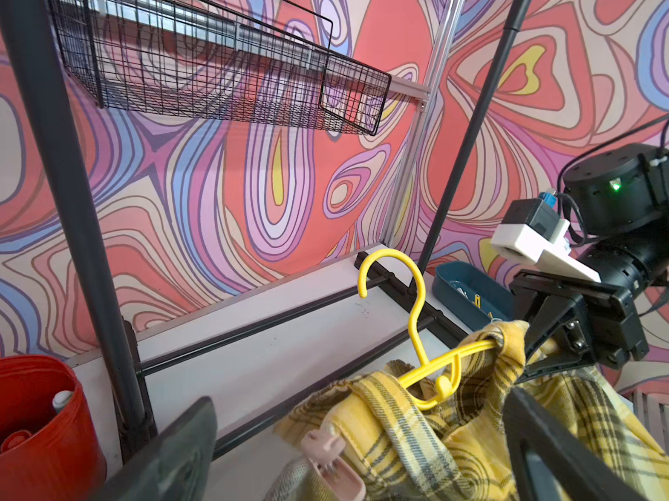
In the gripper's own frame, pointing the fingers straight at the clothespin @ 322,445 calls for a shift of 1.4 centimeters left and 7.0 centimeters down.
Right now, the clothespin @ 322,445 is 7.8 centimeters from the gripper tips.
